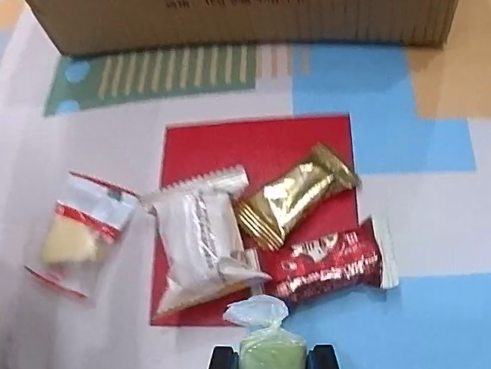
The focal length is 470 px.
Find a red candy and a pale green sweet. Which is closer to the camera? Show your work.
Red candy: at (350, 257), depth ≈ 18.5 cm
Pale green sweet: at (271, 356), depth ≈ 11.3 cm
Depths: 11.3 < 18.5
Closer: pale green sweet
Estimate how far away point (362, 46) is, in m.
0.241
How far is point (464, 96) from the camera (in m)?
0.224
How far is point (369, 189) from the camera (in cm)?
21.4
